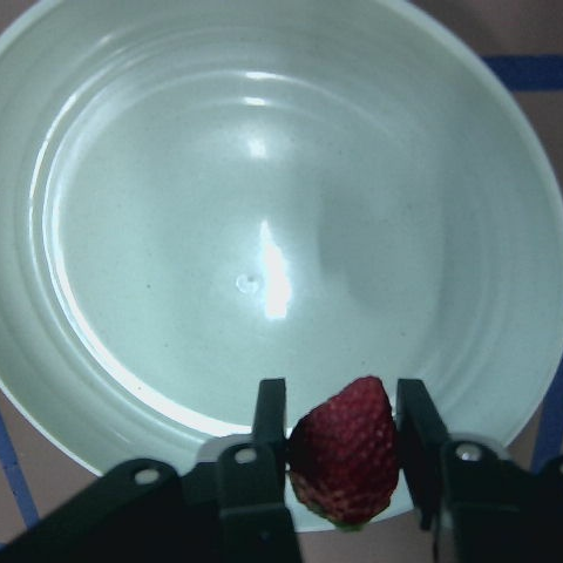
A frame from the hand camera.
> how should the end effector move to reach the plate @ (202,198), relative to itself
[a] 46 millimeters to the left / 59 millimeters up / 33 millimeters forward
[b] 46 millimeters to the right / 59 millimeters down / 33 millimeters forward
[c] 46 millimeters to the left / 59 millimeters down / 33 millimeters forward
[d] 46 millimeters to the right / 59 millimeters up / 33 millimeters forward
a
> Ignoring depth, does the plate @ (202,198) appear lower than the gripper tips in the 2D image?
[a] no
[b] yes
a
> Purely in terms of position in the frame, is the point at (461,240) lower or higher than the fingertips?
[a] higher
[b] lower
a
